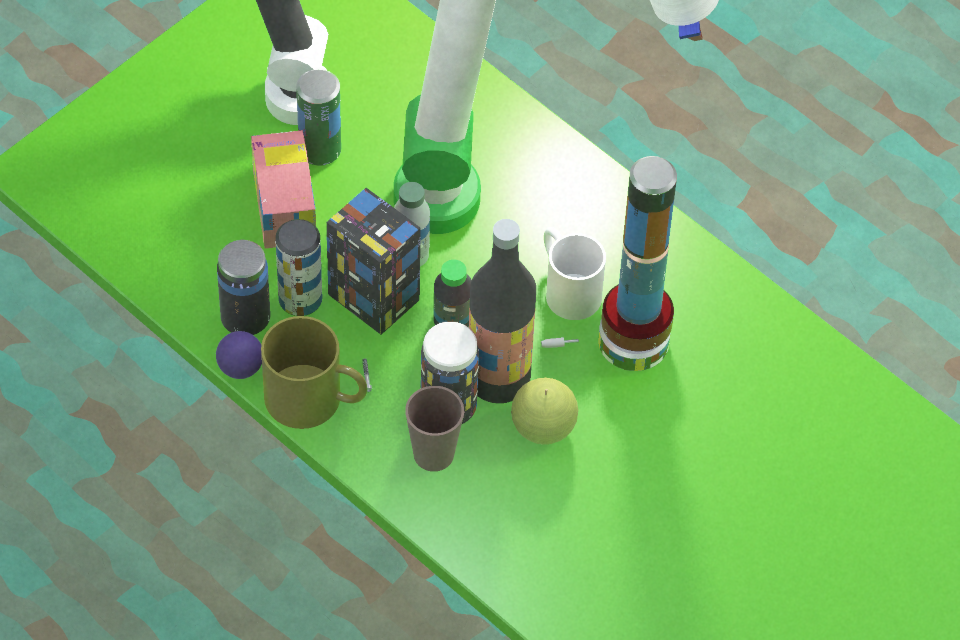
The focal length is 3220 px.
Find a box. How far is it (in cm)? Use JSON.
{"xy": [373, 260], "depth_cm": 375.4}
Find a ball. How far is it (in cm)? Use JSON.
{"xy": [239, 355], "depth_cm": 378.8}
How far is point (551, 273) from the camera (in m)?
3.841
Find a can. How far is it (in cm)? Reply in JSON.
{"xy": [299, 267], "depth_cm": 379.4}
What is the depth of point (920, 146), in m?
4.972
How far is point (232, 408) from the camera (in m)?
4.676
